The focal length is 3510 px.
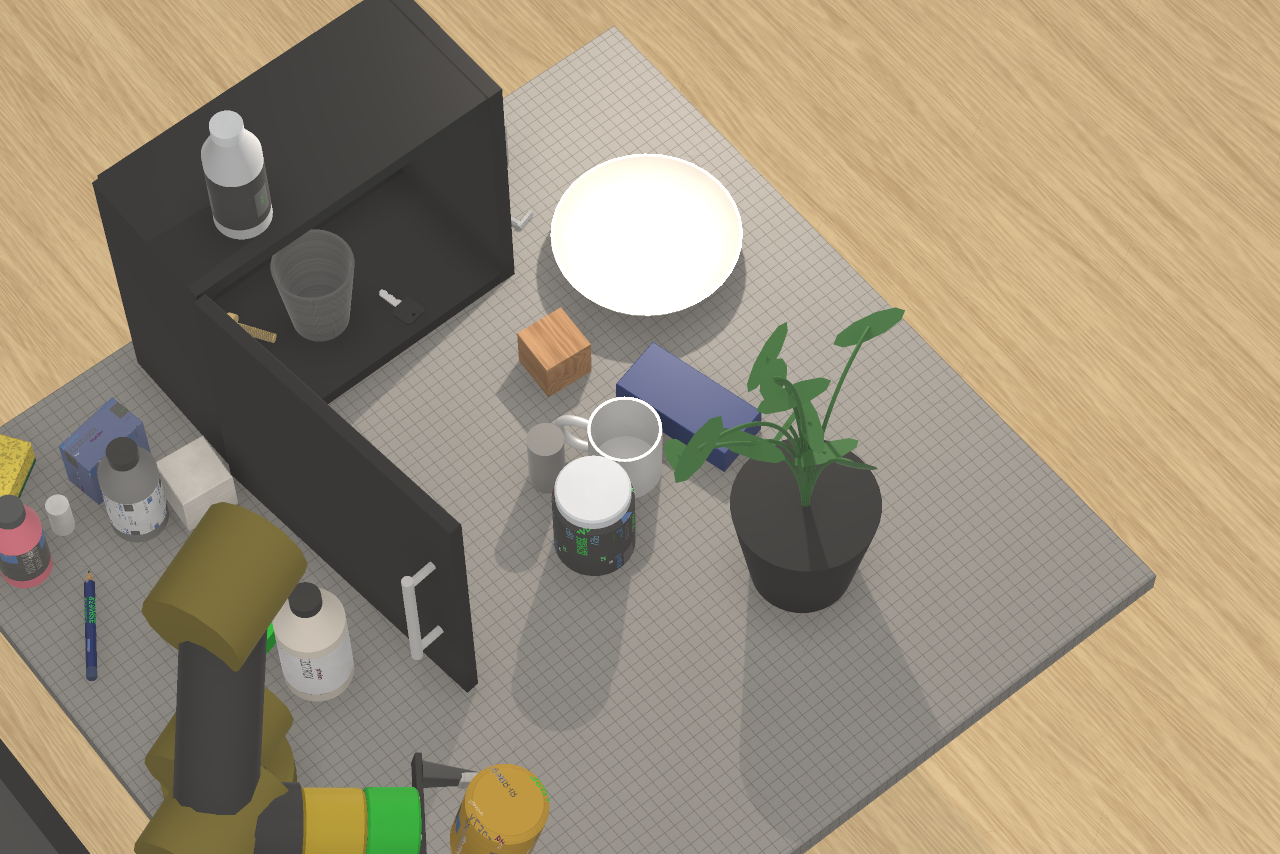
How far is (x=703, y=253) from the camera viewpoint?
11.532 ft

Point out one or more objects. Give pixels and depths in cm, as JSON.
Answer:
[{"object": "cylinder", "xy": [60, 515], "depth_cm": 333.4}]

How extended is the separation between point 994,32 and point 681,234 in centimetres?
132.1

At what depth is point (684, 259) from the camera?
3.516m

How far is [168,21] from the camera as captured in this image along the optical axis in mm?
4746

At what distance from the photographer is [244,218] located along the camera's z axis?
312.7 centimetres

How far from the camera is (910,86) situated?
15.377ft

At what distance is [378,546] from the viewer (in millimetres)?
3186

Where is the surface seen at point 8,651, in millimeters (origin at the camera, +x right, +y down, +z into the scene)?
(-770, 274, 4278)

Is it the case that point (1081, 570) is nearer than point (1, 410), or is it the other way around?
point (1081, 570)

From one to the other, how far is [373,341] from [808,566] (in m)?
0.530

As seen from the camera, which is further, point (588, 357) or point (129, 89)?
point (129, 89)

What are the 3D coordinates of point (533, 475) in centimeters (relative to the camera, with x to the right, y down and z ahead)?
(-10.2, 4.7, 336.8)

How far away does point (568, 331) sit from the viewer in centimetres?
341.9

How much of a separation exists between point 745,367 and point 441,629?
1.482ft

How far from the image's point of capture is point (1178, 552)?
4.337 meters

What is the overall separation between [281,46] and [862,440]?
5.164 feet

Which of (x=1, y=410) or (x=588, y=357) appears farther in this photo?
(x=1, y=410)
